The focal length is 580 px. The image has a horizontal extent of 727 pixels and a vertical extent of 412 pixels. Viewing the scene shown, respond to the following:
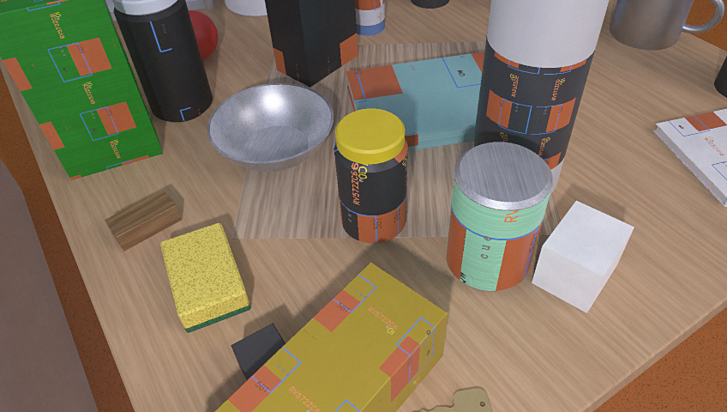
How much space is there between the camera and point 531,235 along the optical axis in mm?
451

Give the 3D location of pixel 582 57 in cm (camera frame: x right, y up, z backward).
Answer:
(17.0, 11.6, -45.2)

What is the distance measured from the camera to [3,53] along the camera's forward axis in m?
0.504

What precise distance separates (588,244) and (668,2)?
0.396 metres

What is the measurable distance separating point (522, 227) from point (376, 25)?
44.2 centimetres

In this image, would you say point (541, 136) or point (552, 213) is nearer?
point (541, 136)

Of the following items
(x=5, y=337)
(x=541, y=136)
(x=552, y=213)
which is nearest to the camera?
(x=541, y=136)

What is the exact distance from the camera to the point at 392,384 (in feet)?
1.279

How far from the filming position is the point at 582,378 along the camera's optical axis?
441 millimetres

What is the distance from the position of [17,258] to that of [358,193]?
1161mm

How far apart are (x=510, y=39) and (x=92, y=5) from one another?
0.358m

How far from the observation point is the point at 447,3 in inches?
32.95

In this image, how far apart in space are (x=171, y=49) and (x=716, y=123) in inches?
22.88

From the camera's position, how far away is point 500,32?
0.455 m

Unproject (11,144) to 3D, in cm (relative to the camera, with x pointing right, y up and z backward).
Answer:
(-124.4, 21.7, -205.5)

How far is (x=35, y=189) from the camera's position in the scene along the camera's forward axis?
6.211 feet

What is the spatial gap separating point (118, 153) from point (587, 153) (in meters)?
0.495

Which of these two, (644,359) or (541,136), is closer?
(644,359)

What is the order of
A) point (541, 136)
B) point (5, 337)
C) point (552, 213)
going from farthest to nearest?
point (5, 337) > point (552, 213) > point (541, 136)

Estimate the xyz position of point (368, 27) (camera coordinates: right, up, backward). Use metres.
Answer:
(0.006, 0.239, -0.778)

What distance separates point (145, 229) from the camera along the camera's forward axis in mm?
546

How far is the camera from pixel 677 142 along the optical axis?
1.973 ft

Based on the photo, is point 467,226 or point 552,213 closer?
point 467,226
